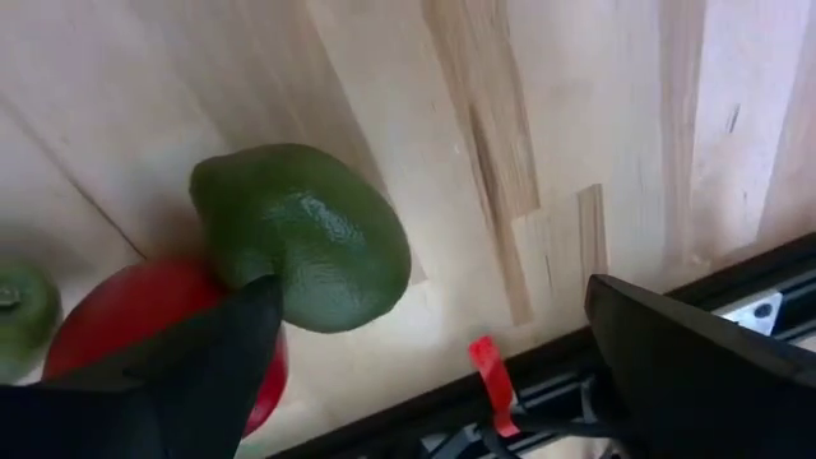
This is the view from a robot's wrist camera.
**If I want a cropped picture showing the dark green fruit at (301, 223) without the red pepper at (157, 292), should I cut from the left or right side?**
left

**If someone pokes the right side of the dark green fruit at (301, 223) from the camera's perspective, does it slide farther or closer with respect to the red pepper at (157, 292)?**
closer

